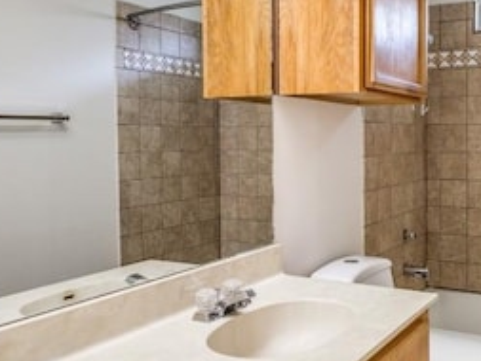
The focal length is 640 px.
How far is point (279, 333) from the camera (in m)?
1.672
